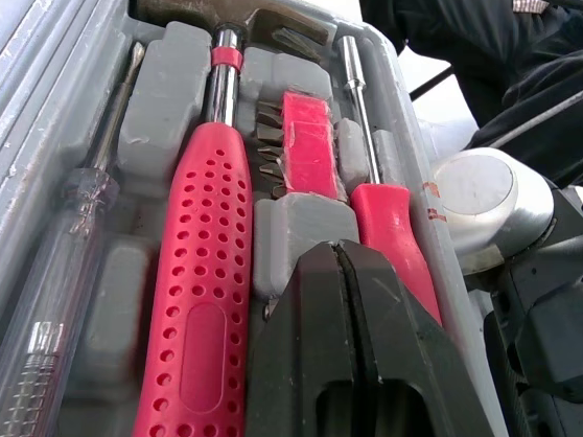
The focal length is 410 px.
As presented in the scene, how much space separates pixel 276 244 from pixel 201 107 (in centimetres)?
5.1

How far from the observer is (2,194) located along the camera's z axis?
8.5 cm

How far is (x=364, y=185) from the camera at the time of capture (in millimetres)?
124

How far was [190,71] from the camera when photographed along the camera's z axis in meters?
0.127

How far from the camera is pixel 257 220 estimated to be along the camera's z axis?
108mm

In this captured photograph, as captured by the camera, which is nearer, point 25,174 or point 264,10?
point 25,174

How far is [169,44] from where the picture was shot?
13.0 centimetres

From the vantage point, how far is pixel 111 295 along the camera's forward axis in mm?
89

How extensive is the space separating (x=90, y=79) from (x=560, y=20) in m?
1.102

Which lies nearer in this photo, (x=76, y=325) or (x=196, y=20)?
(x=76, y=325)

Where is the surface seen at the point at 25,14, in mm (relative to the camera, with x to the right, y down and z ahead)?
(-74, -57, 114)

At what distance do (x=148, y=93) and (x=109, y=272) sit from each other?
54mm

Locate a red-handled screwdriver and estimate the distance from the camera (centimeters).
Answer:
(396, 240), 11.3 centimeters

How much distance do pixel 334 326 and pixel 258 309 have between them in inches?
1.47

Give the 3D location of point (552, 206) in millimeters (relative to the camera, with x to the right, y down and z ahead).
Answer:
(172, -8, 266)

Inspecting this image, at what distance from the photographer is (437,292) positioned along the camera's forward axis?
0.113 metres

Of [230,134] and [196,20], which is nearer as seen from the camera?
[230,134]

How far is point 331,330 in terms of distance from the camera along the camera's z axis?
0.063 metres

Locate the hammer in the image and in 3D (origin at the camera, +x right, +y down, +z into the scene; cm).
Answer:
(196, 308), at (-1.9, 1.9, 8.5)
